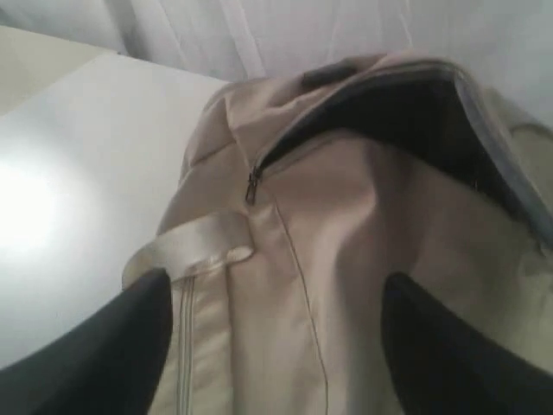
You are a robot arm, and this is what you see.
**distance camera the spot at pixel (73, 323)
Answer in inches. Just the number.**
19.0

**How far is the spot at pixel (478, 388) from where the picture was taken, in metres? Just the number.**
0.068

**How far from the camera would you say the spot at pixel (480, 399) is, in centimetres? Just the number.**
6.7

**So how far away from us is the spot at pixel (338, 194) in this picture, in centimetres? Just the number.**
33.4

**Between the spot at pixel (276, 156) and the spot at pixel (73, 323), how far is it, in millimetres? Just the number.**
316

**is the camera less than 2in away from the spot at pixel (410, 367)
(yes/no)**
no

